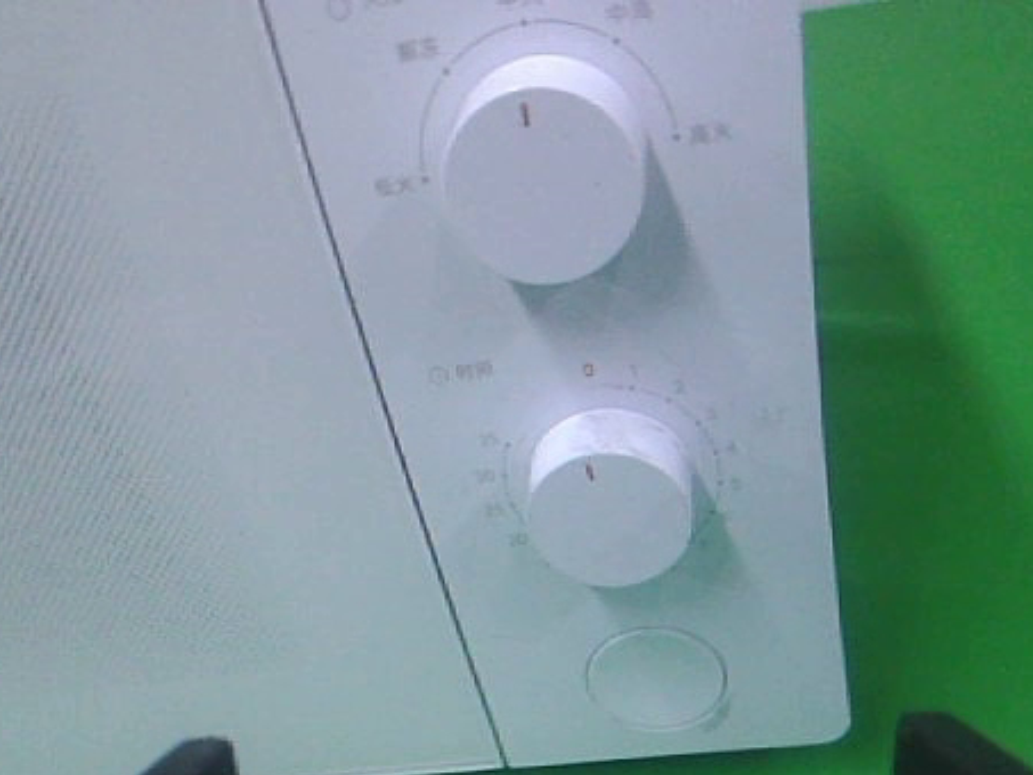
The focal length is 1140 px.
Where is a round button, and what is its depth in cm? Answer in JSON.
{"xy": [655, 682], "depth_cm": 28.9}
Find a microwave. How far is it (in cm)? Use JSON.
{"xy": [94, 411], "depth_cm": 24.9}
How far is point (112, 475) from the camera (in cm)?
26.0
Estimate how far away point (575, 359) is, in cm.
23.4
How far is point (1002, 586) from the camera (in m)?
0.335
